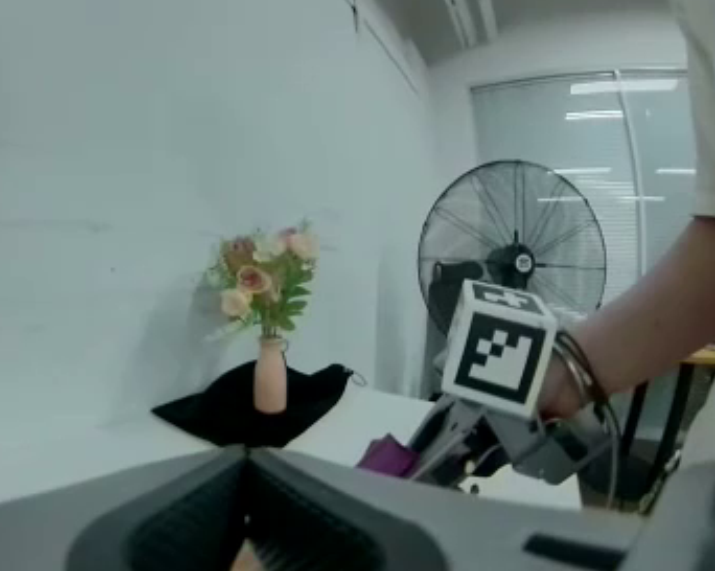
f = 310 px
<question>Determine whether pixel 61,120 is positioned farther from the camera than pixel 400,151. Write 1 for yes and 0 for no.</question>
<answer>0</answer>
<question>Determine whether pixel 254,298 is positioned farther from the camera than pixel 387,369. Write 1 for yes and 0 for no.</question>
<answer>0</answer>
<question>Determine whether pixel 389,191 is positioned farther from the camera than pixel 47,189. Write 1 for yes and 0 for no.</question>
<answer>1</answer>
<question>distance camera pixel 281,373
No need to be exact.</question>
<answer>512 millimeters.</answer>
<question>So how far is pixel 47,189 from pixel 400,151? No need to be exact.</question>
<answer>1471 millimeters.</answer>
